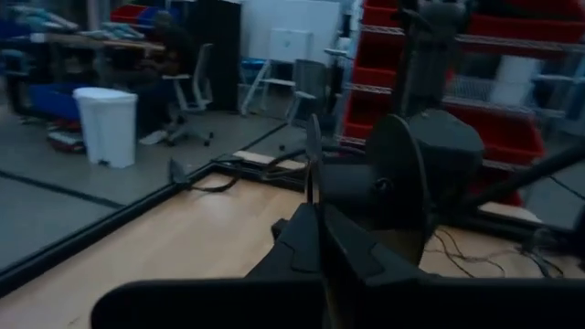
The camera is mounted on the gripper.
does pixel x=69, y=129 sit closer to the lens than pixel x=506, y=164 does No.
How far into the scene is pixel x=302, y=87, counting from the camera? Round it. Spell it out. Three hundred thirty-two centimetres.
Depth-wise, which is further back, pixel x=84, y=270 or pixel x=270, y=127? Pixel x=270, y=127.
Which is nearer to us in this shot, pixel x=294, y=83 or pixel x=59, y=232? Pixel x=59, y=232.
